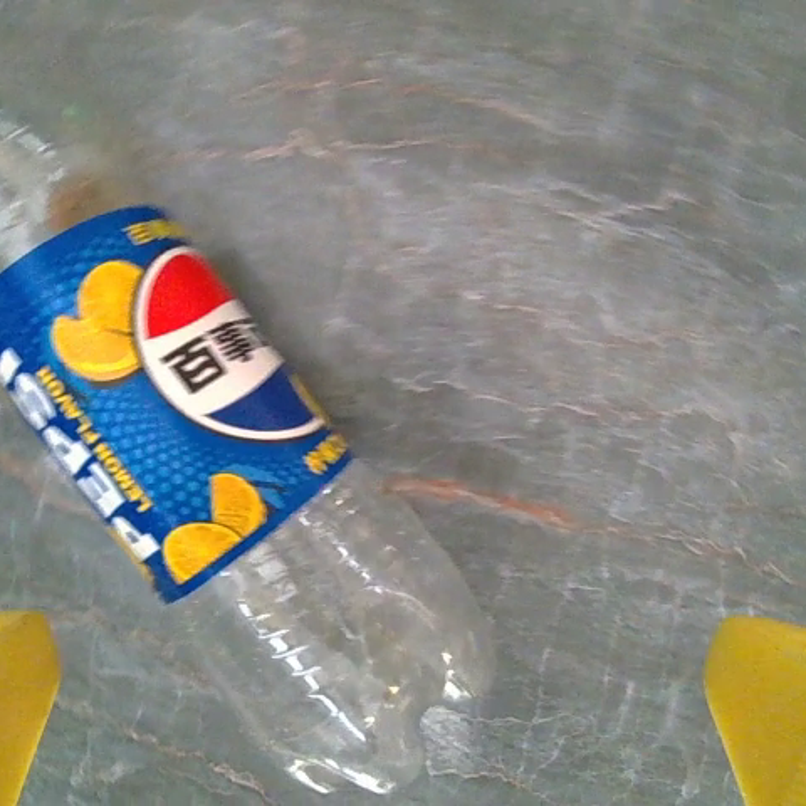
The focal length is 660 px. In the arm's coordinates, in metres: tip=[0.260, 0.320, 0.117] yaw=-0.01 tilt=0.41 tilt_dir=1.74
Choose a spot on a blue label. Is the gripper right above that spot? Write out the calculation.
Blue label: at (157, 422)
Going straight down, the gripper lands at: (407, 499)
Gap right in the image ≈ -0.052 m
Gap up in the image ≈ 0.026 m
Image right, in the arm's axes = (cos(yaw), sin(yaw)) = (cos(-0.01), sin(-0.01)) = (1.000, -0.010)
Image up, in the arm's axes = (-sin(yaw), cos(yaw)) = (0.010, 1.000)
Move = gap right · image right + gap up · image up = -0.052 · (1.000, -0.010) + 0.026 · (0.010, 1.000) = (-0.052, 0.027) m
New position = tip + move = (0.260, 0.320) + (-0.052, 0.027) = (0.208, 0.347) m
Distance to move = √((-0.052)² + 0.027²) = 0.059 m
Lined up (within 0.02 m)? 0.059 ≥ 0.02, so no
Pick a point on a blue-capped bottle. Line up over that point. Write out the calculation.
Blue-capped bottle: at (197, 437)
Going straight down, the gripper lands at: (407, 499)
Gap right in the image ≈ -0.044 m
Gap up in the image ≈ 0.024 m
Image right, in the arm's axes = (cos(yaw), sin(yaw)) = (cos(-0.01), sin(-0.01)) = (1.000, -0.010)
Image up, in the arm's axes = (-sin(yaw), cos(yaw)) = (0.010, 1.000)
Move = gap right · image right + gap up · image up = -0.044 · (1.000, -0.010) + 0.024 · (0.010, 1.000) = (-0.044, 0.024) m
New position = tip + move = (0.260, 0.320) + (-0.044, 0.024) = (0.216, 0.344) m
Distance to move = √((-0.044)² + 0.024²) = 0.050 m
Already lined up (within 0.02 m)? 0.050 ≥ 0.02, so no
